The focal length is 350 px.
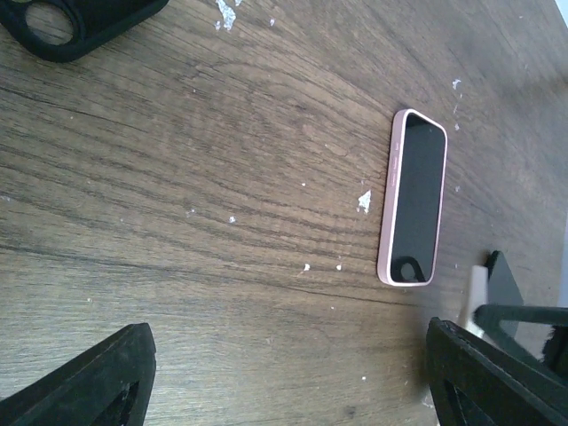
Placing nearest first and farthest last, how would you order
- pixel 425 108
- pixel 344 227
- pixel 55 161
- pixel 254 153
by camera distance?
pixel 55 161
pixel 254 153
pixel 344 227
pixel 425 108

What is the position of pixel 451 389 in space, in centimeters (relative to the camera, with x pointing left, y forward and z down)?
(-3.9, 8.1, 4.1)

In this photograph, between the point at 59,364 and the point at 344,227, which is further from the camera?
the point at 344,227

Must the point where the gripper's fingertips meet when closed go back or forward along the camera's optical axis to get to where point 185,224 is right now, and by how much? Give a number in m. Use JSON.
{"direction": "forward", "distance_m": 0.090}

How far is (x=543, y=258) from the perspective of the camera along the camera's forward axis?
59.0 centimetres

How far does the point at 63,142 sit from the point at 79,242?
4.4 cm

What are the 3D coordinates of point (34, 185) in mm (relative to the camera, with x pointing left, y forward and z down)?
(105, 142, -12)

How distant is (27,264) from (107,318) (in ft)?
0.14

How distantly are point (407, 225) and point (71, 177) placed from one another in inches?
9.72

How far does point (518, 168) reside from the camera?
49.6 centimetres

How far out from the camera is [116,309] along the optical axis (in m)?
0.16

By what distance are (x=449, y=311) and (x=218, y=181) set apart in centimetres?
30.9

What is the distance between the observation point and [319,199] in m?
0.25

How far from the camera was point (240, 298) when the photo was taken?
20.9 cm

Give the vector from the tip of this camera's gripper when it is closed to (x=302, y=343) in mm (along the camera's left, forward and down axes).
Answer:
(-10, 147, 54)

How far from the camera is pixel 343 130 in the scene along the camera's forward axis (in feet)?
0.85

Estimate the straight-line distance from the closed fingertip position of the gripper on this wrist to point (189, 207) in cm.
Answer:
11.2

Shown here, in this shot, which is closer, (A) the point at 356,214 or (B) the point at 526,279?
(A) the point at 356,214

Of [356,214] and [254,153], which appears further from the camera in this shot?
[356,214]

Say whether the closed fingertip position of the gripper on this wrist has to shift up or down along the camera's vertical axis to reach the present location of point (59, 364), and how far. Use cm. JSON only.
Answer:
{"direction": "down", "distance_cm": 3.0}

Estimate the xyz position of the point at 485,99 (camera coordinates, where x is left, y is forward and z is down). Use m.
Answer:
(-0.239, 0.417, -0.141)

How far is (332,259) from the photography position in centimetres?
25.7

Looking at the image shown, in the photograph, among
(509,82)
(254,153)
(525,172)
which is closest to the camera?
(254,153)

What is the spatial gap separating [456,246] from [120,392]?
14.93 inches

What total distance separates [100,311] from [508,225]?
1.666ft

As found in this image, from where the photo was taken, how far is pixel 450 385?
0.08 m

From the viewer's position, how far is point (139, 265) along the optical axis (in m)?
0.17
